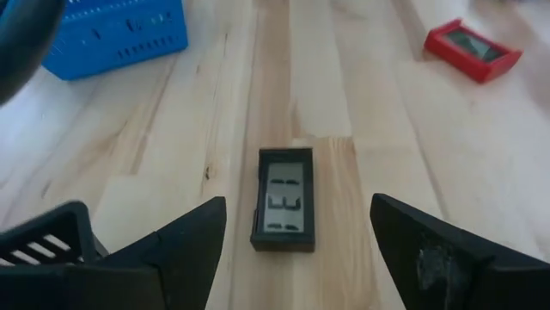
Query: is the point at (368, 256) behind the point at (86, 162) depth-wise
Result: nope
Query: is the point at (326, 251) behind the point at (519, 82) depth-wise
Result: nope
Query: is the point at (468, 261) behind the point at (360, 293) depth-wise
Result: nope
